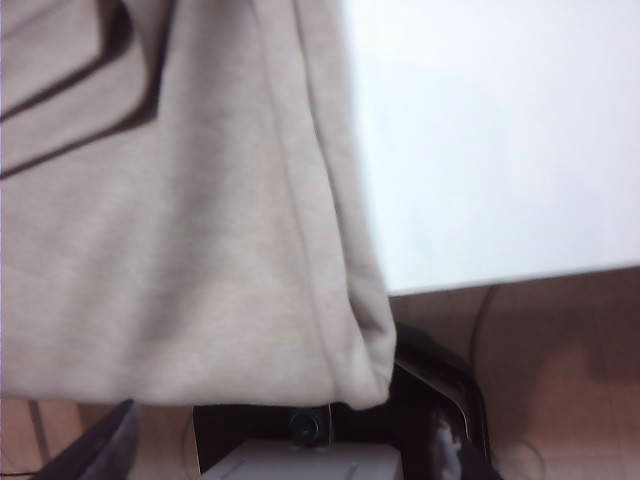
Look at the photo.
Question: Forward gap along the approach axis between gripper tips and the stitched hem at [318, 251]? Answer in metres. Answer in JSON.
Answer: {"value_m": 0.040}

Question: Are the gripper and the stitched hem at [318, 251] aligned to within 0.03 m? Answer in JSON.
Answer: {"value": true}

